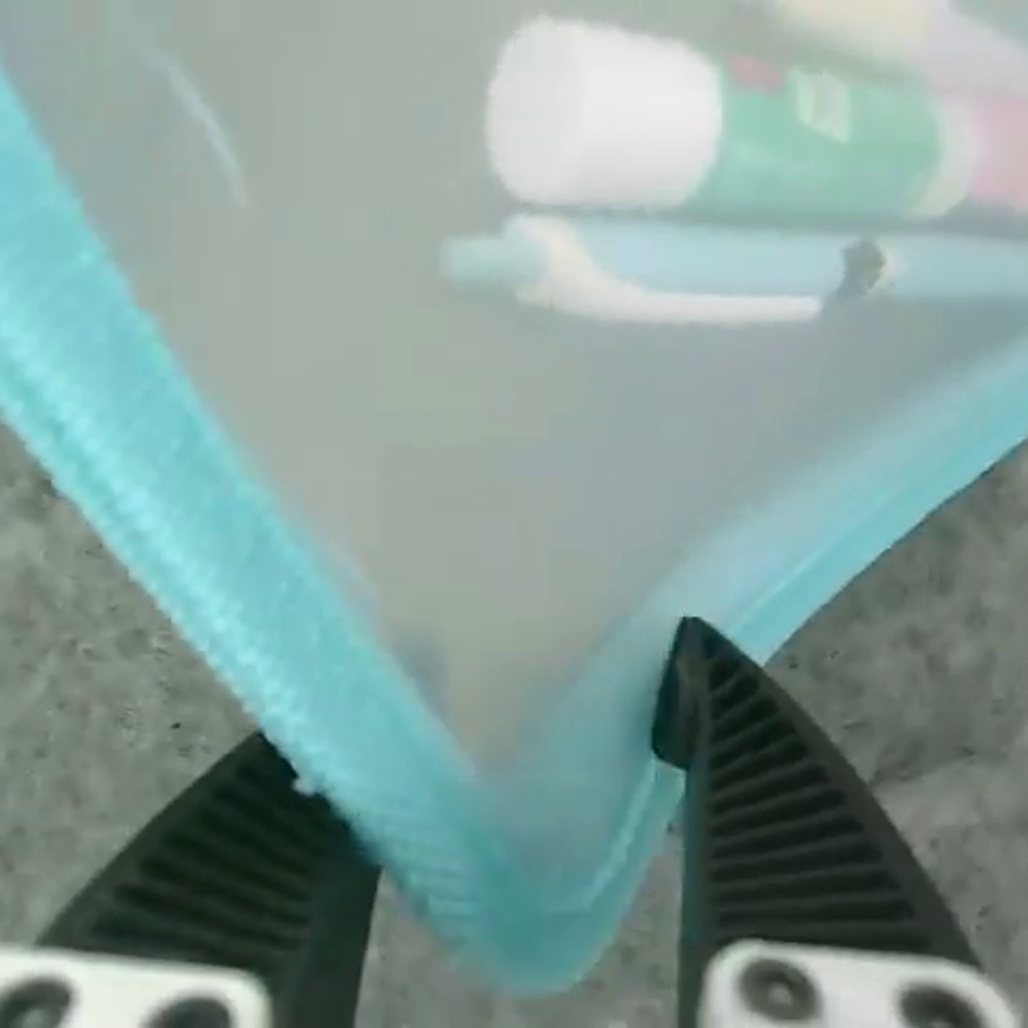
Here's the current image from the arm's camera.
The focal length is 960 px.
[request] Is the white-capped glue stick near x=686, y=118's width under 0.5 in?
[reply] No.
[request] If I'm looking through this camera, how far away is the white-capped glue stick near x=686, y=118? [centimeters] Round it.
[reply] 16 cm.
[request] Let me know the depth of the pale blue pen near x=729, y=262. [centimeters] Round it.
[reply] 17 cm.
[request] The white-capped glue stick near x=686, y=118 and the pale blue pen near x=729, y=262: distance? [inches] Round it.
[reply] 1 in.
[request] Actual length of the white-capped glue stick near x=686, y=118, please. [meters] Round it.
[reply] 0.08 m.
